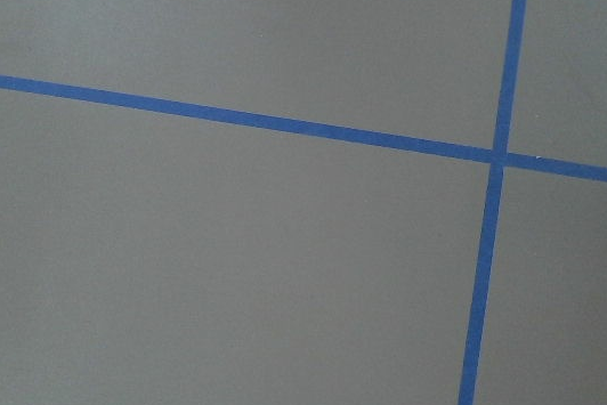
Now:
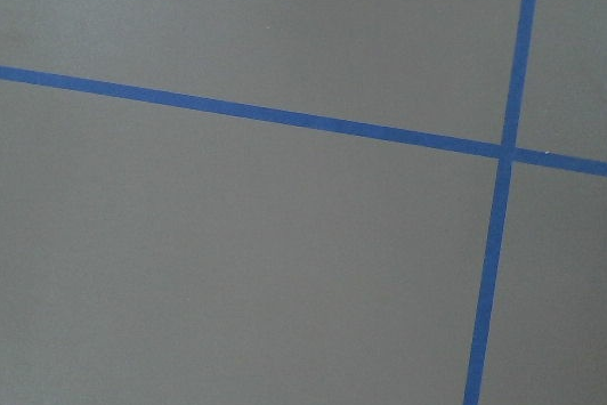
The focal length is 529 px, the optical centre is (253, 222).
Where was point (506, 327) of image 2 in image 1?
[499, 330]
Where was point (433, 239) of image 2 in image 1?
[426, 243]
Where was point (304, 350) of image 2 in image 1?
[299, 354]
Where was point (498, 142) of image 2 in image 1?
[489, 147]
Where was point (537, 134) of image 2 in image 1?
[528, 139]
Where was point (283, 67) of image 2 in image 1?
[278, 75]
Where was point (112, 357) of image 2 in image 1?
[110, 362]
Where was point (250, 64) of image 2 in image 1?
[245, 72]
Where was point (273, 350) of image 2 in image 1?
[269, 354]
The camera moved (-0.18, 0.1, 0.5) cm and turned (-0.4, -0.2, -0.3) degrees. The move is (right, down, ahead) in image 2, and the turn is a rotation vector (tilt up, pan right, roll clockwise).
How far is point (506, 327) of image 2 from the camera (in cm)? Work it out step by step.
Same point in image 1: (499, 330)
Lens distortion: small
With the camera's turn undone = (499, 330) rotated by (0.4, 0.2, 0.3) degrees = (500, 328)
Shift in x = 500 - 506 = -6 px, too small to triangulate
Estimated depth: about 36.9 cm
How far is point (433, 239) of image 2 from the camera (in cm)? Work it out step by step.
Same point in image 1: (426, 243)
Lens distortion: small
With the camera's turn undone = (426, 243) rotated by (0.4, 0.2, 0.3) degrees = (428, 240)
Shift in x = 428 - 433 = -5 px, too small to triangulate
Estimated depth: about 37.8 cm
